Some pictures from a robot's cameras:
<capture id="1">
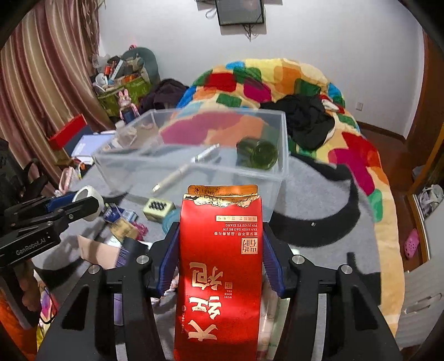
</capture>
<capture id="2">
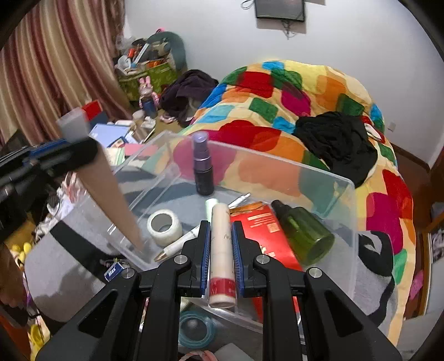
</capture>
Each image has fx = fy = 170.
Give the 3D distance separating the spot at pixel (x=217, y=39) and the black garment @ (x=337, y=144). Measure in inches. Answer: Around 57.8 in.
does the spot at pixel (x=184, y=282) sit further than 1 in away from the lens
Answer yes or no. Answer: yes
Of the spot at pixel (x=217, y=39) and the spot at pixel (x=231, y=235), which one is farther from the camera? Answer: The more distant is the spot at pixel (x=217, y=39).
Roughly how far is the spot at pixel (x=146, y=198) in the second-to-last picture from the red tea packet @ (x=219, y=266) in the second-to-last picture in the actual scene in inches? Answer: Roughly 6.7 in in a straight line.
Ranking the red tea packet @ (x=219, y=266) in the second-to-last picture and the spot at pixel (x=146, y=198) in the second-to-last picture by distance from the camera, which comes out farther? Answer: It would be the spot at pixel (x=146, y=198) in the second-to-last picture.
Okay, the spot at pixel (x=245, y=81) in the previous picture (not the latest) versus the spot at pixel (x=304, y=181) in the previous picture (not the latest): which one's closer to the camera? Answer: Should be the spot at pixel (x=304, y=181) in the previous picture (not the latest).
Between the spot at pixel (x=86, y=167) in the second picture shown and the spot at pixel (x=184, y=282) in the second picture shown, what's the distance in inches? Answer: About 3.6 in, straight-line.
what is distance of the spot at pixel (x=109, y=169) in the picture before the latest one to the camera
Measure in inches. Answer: The camera is 8.2 in from the spot at pixel (x=109, y=169) in the picture before the latest one.
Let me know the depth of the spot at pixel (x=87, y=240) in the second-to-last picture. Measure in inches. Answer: It's about 6.1 in away.
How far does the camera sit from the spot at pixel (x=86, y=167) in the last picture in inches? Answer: The depth is 3.4 in.
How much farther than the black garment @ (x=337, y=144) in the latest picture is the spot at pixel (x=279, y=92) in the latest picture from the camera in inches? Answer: Something like 6.0 in.
